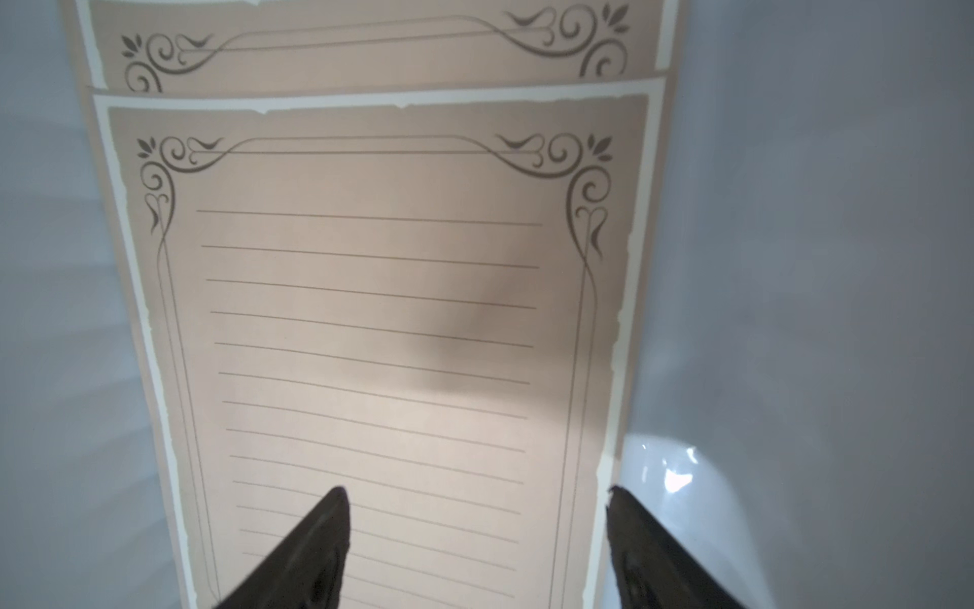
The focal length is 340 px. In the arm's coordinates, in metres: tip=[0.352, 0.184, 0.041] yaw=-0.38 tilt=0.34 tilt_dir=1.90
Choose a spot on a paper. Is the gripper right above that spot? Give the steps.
Paper: pixel (383, 265)
Going straight down, the gripper lands at: (495, 445)
Offset right in the image ~ -0.039 m
Offset up in the image ~ 0.058 m
Image right, in the arm's axes = (cos(yaw), sin(yaw)) = (cos(-0.38), sin(-0.38)) = (0.929, -0.371)
Image up, in the arm's axes = (-sin(yaw), cos(yaw)) = (0.371, 0.929)
Move = offset right * image right + offset up * image up = -0.039 * (0.929, -0.371) + 0.058 * (0.371, 0.929) = (-0.015, 0.068) m
Target = tip + move = (0.352, 0.184) + (-0.015, 0.068) = (0.337, 0.252) m
Length of the move = sqrt((-0.015)**2 + 0.068**2) = 0.070 m
Lined up (within 0.02 m)? 0.070 >= 0.02, so no
